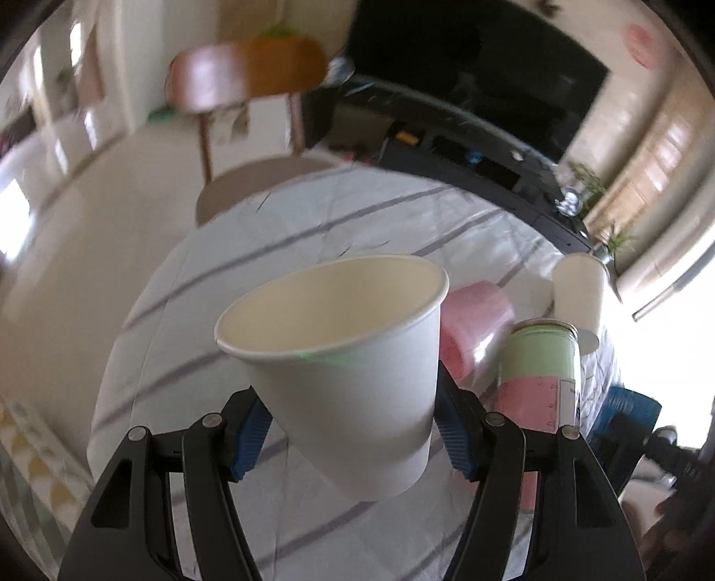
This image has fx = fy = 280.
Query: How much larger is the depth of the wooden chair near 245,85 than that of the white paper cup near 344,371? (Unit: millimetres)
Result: 468
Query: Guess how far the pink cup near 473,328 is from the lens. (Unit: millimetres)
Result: 143
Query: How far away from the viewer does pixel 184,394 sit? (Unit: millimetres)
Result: 143
